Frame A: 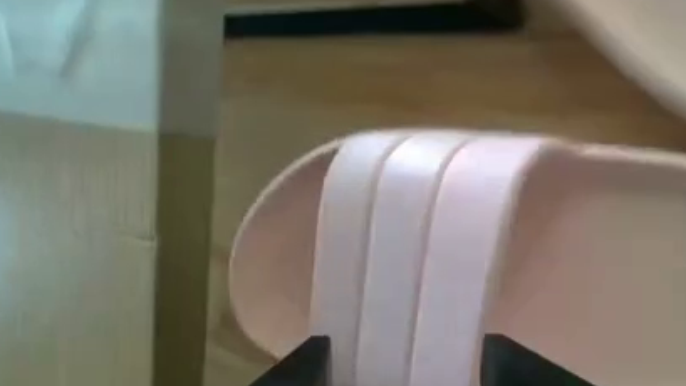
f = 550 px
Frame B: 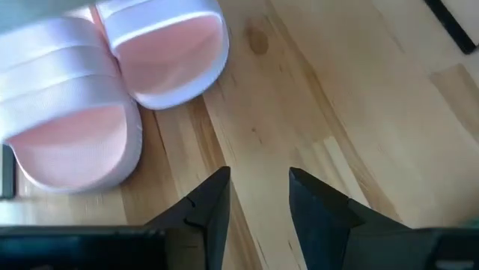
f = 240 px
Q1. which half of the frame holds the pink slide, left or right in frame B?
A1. left

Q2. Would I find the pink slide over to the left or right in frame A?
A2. right

